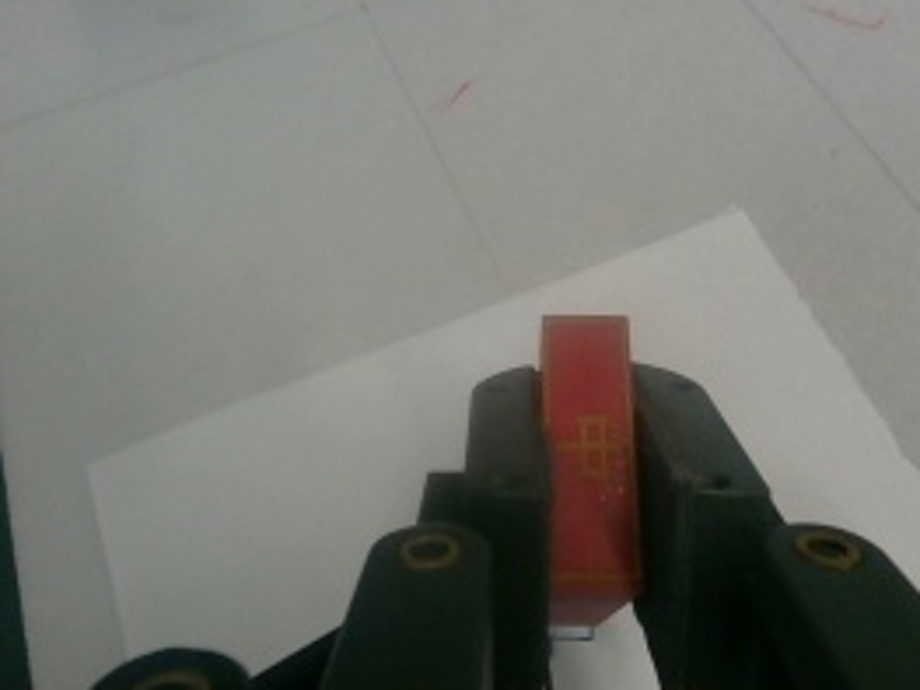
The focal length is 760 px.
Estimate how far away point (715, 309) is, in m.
0.159
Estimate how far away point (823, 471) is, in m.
0.143
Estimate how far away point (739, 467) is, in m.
0.080
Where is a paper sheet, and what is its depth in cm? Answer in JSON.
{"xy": [250, 502], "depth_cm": 14.6}
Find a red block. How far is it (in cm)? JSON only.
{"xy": [582, 341], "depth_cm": 10.3}
